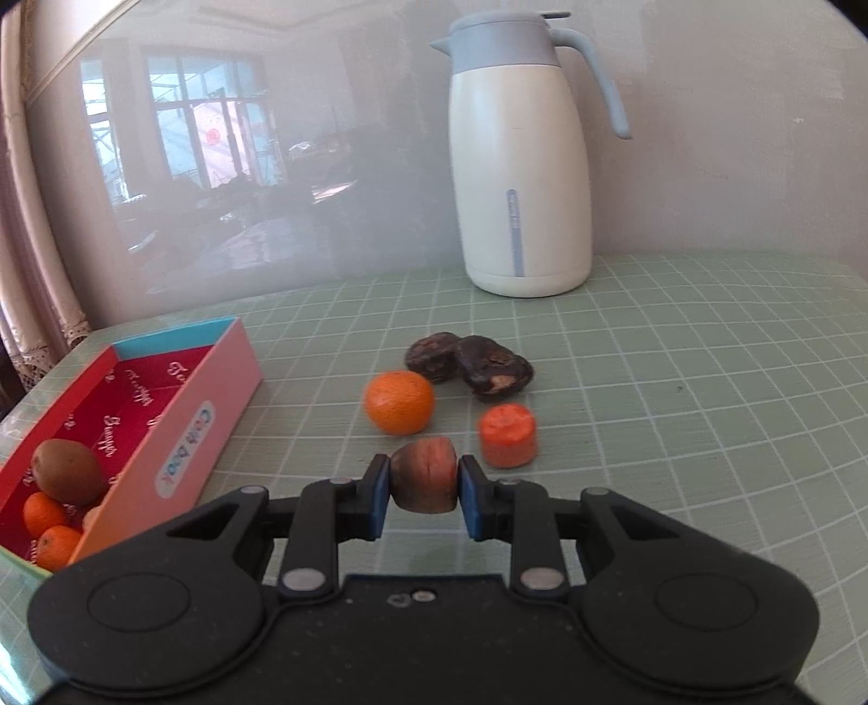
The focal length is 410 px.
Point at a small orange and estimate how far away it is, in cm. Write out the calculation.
Location: (399, 400)
Edges: (363, 402), (434, 402)
Span in pixels = 434 - 363 = 71 px
Real span: about 4.0 cm
Depth = focal length * real span / span in pixels = 410 * 4.0 / 71 = 23.1 cm
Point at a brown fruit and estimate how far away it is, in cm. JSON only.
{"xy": [423, 470], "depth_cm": 11.9}
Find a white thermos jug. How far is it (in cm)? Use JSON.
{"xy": [516, 143], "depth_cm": 28.2}
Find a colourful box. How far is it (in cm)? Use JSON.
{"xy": [146, 397], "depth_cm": 31.6}
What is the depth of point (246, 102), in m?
0.387
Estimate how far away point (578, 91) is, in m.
0.334
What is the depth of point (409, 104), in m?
0.378
